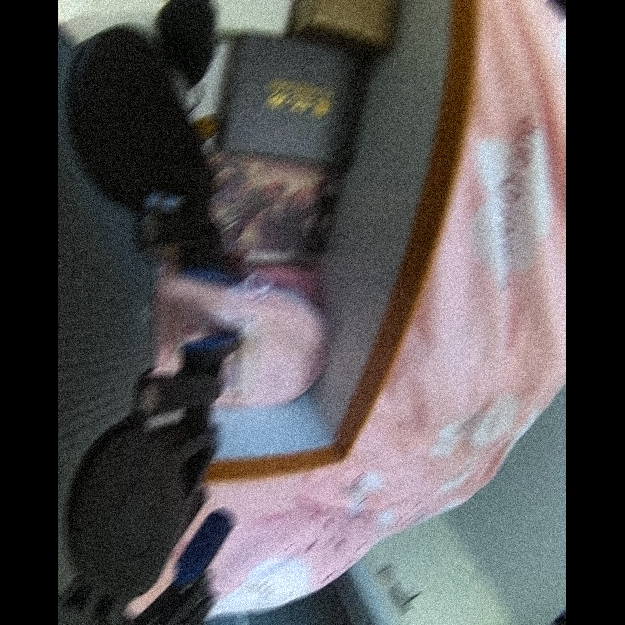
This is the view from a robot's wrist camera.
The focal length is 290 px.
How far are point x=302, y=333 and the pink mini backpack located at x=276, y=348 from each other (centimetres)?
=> Estimated: 1.8 cm.
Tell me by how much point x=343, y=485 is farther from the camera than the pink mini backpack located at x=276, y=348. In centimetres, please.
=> 25.6 cm behind.
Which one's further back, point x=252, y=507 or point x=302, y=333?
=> That would be point x=252, y=507.
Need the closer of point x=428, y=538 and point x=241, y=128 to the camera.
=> Pretty sure it's point x=241, y=128.
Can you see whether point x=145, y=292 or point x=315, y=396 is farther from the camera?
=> That's point x=315, y=396.
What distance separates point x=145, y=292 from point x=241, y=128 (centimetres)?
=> That's roughly 10.7 cm.
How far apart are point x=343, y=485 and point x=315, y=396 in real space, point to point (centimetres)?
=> 32.8 cm or so.
